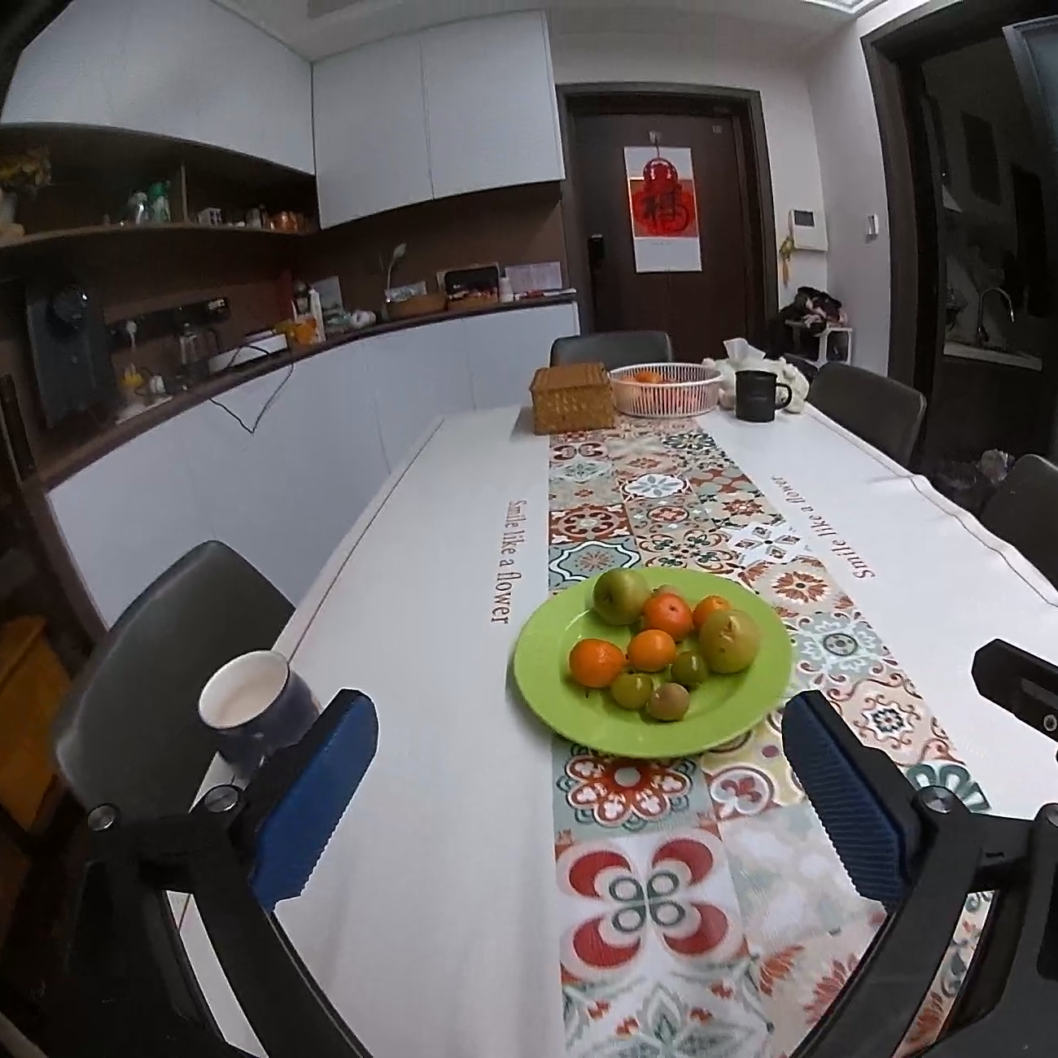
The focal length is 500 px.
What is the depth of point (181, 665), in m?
0.364
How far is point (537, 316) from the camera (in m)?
1.805
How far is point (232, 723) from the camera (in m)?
0.258
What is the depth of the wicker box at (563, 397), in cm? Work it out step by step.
True span ≈ 15.3 cm
Endpoints: (532, 401), (611, 393)
Span in the image = sqrt((611 - 532)^2 + (401 - 393)^2) = 79 px
Distance from the camera = focal length * true span / span in the image = 500 * 15.3 / 79 = 96.8 cm
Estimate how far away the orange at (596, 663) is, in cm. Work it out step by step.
True span ≈ 4.0 cm
Endpoints: (569, 663), (624, 663)
Span in the image = 624 - 569 = 55 px
Distance from the camera = focal length * true span / span in the image = 500 * 4.0 / 55 = 36.4 cm
